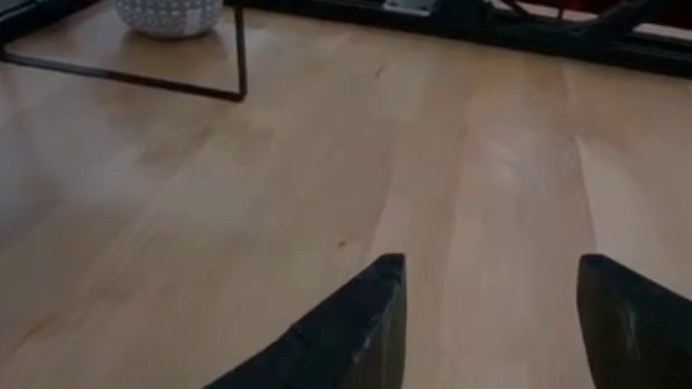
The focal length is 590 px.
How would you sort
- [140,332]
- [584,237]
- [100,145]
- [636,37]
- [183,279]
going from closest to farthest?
[140,332] < [183,279] < [584,237] < [100,145] < [636,37]

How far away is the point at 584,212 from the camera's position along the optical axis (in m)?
0.35

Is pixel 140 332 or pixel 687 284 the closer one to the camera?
pixel 140 332

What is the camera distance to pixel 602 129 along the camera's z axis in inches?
17.56

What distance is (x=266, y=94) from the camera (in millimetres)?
467

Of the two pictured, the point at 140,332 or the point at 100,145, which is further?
the point at 100,145

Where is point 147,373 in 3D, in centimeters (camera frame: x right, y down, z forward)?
(-7.8, 7.2, 25.2)

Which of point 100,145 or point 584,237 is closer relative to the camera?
point 584,237

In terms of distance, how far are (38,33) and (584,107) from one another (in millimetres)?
469

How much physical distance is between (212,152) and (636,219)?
275 millimetres

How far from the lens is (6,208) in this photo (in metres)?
0.34

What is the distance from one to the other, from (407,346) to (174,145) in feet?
0.71

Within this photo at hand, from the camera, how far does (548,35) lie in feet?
1.86

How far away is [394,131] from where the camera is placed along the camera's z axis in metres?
0.43

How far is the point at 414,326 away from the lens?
0.27 metres

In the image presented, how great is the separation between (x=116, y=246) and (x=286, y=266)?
0.280ft

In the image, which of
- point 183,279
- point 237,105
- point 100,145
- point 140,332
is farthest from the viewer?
point 237,105

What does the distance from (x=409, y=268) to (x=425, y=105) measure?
0.19m

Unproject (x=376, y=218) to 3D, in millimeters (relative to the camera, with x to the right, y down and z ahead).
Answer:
(19, 13, 341)

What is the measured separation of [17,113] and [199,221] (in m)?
0.18

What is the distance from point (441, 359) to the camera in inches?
10.16

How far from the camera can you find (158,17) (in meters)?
0.53

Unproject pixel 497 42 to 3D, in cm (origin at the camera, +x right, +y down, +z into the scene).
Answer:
(15.6, -15.6, 58.3)
